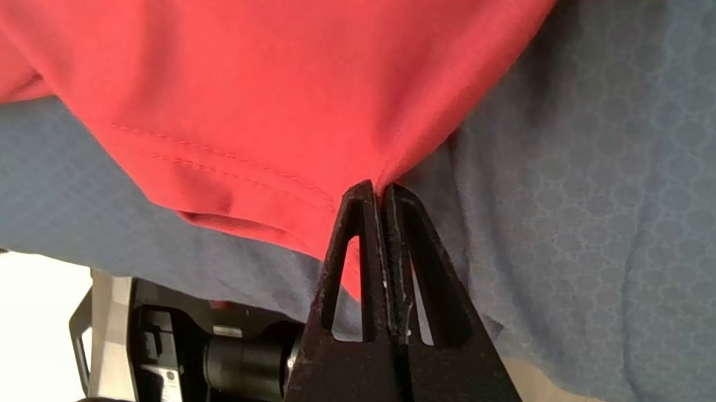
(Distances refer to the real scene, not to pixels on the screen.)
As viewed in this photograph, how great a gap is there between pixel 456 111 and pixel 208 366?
686mm

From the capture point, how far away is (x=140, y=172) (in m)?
0.147

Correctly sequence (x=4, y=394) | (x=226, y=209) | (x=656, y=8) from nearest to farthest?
(x=656, y=8) < (x=226, y=209) < (x=4, y=394)

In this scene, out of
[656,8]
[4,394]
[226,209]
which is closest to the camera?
[656,8]

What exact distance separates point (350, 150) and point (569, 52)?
0.199 feet

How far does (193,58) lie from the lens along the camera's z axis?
132 mm

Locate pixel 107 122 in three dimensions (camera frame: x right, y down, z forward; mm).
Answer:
(-76, -24, 141)

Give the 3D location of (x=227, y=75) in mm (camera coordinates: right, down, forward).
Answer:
(-37, -35, 134)

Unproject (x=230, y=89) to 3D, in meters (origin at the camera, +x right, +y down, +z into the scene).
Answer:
(-0.037, -0.032, 0.136)

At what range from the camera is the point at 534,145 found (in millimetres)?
128

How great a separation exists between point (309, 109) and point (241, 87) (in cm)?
2.1

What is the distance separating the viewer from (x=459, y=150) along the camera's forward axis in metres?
0.137

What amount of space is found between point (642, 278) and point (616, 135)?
0.129 feet

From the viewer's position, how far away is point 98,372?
2.330ft

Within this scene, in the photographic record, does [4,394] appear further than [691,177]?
Yes

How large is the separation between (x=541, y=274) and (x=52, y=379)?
1.366m

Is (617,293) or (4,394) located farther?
(4,394)

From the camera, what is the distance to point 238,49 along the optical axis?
0.421 ft

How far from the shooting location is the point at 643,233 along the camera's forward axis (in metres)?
0.126

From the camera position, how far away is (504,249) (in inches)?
5.36

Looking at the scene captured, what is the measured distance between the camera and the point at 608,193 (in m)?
0.126

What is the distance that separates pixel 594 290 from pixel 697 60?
6.2 cm
